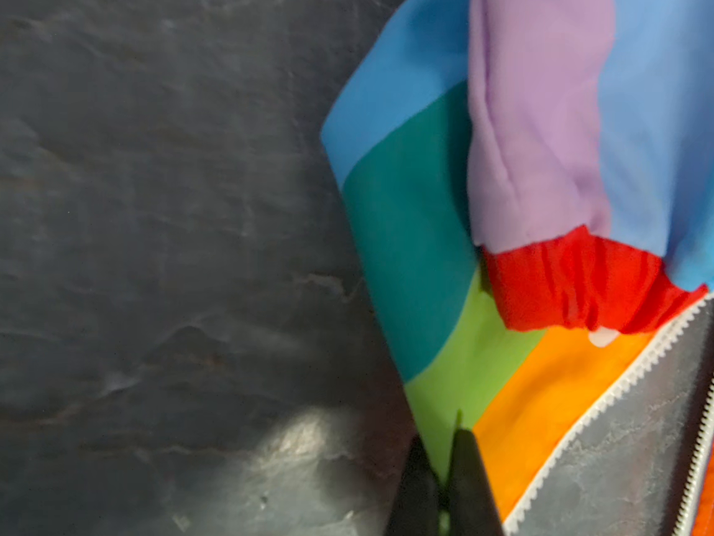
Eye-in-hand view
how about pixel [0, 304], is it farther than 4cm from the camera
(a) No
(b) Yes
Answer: b
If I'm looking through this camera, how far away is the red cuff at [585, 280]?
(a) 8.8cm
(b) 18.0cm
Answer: a
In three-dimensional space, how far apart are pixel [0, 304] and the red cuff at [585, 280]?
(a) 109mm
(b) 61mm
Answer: a
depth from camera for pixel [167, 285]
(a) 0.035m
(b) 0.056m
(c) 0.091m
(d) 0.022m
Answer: c
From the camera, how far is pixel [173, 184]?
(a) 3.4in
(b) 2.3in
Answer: a
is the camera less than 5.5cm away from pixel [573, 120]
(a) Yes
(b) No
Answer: b
